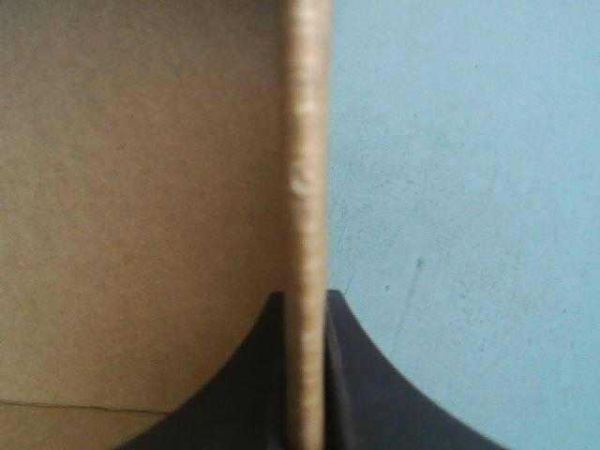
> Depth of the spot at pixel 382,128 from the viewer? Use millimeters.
Somewhere near 449mm.
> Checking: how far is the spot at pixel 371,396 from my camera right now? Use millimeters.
It's roughly 73mm from the lens.
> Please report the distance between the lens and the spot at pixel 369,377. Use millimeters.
79mm or so.
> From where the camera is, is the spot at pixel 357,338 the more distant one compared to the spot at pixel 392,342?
No.
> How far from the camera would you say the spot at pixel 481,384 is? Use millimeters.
I'd estimate 389mm.
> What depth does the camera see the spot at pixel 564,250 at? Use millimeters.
427mm, roughly.
